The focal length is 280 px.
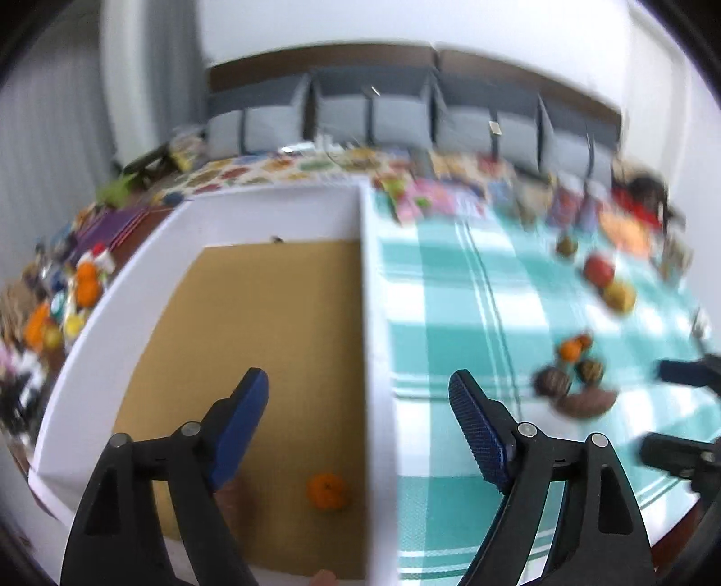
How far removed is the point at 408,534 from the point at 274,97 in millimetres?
1532

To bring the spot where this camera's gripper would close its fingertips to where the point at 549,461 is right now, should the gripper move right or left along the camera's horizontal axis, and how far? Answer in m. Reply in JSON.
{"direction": "right", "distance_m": 0.055}

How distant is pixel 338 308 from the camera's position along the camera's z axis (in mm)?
335

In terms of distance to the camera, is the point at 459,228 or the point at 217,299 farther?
the point at 459,228

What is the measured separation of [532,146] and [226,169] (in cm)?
146.5

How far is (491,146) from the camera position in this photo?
3.449ft

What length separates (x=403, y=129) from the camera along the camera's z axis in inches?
42.49

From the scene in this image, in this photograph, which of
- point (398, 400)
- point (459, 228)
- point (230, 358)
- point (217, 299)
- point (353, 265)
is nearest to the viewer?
point (398, 400)

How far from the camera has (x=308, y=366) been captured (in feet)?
0.91

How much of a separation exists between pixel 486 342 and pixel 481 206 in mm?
332

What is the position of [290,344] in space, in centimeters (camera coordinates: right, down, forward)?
(-7.3, 5.0, 29.8)

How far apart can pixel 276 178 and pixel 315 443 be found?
2.941 feet

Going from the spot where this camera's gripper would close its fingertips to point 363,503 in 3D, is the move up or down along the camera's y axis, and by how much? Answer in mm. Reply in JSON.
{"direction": "down", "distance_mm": 131}

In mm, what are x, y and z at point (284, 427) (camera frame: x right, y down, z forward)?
(-67, 118, 230)

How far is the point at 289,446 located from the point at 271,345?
0.12 meters

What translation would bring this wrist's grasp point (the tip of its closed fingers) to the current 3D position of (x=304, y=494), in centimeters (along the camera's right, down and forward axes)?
(-4.3, 12.7, 5.5)

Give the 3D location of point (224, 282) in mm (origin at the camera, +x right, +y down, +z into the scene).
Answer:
(-192, -23, 369)

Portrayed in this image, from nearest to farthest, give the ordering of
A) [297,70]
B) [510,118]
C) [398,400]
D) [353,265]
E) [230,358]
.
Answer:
[398,400], [230,358], [353,265], [510,118], [297,70]

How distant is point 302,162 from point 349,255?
0.79 metres

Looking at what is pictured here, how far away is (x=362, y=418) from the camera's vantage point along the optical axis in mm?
237

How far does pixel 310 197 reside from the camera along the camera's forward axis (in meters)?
0.38

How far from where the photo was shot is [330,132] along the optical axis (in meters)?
1.12

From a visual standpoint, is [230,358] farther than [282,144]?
No

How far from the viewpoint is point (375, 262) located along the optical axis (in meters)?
0.24

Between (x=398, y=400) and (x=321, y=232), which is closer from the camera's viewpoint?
(x=398, y=400)

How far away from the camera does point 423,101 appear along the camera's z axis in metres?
1.02

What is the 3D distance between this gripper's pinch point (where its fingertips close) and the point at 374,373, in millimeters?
39
